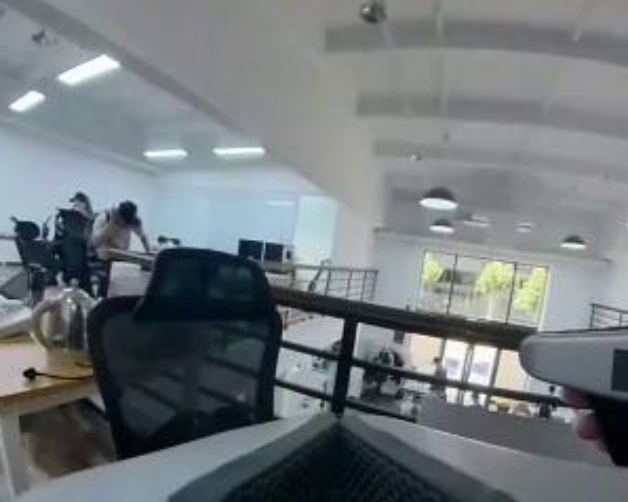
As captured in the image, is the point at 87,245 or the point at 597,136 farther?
the point at 597,136

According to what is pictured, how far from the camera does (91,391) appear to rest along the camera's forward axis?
73.1cm

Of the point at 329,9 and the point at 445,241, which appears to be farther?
the point at 445,241

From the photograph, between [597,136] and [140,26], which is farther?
[597,136]

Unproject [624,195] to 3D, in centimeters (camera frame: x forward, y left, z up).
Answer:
(450.6, -587.5, 110.7)

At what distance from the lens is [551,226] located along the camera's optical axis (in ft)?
18.873

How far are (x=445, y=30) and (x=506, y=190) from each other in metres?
3.822

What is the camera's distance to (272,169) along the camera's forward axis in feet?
18.546

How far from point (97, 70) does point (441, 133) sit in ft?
15.897

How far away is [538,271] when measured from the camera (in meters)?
5.962

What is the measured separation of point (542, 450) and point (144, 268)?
1682 mm

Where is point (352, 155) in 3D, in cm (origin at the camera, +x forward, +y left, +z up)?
(507.2, -62.7, 157.1)

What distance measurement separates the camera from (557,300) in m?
5.842

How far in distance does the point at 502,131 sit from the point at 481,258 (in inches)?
116.92

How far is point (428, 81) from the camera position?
3841mm

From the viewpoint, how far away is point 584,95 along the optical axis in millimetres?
3126

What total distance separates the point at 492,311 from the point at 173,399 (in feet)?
23.397

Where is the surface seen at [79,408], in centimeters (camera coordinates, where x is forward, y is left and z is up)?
(172.1, 155.6, -101.9)

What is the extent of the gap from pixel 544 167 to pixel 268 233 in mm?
4998

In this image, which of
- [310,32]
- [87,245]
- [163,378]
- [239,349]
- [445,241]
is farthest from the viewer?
[445,241]

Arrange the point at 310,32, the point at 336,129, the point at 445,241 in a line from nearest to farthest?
the point at 310,32, the point at 336,129, the point at 445,241

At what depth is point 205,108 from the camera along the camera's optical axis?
2.304 metres

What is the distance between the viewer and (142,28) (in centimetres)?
154.4
